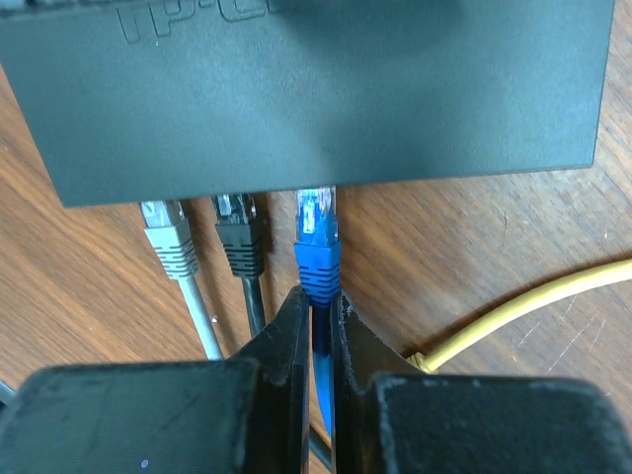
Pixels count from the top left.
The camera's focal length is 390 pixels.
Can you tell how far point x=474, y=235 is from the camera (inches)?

5.1 in

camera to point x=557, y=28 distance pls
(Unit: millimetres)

80 mm

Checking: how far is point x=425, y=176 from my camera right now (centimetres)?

10.0 cm

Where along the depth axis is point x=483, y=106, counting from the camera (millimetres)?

89 mm

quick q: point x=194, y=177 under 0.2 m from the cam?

yes

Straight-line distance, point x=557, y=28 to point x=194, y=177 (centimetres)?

9.6 cm

